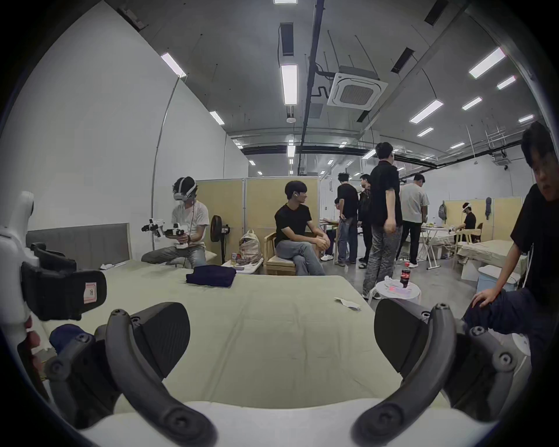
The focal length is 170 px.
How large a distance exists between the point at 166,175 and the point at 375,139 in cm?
858.7

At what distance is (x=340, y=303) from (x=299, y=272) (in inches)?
28.45

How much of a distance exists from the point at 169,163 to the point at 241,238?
1.50 m

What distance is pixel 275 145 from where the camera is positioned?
272.84 inches

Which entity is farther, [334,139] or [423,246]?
[334,139]

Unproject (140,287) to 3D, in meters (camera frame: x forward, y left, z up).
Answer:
(0.732, 0.858, -0.395)

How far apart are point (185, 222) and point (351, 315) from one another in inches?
63.22

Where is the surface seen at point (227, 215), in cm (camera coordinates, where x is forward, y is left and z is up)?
(219.4, 71.0, 11.8)

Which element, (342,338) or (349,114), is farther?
(349,114)

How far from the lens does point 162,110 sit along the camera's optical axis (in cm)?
150.3

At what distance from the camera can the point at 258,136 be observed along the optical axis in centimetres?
720.6

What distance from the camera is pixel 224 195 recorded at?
2.19m

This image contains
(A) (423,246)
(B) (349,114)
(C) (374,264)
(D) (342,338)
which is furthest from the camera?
(B) (349,114)

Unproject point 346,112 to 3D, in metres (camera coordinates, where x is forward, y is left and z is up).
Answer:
(5.754, -2.909, 4.826)

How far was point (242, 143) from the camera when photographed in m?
7.24

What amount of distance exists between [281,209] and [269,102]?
5.69m

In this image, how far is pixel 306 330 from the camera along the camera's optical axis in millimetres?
542

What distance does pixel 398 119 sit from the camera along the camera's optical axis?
4.82 m

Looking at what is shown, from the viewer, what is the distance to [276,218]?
1781 millimetres

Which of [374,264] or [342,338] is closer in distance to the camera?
[342,338]

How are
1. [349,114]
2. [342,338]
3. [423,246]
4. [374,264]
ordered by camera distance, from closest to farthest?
1. [342,338]
2. [374,264]
3. [423,246]
4. [349,114]

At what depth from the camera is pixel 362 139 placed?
257.38 inches

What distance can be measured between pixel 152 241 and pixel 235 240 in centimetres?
111.4
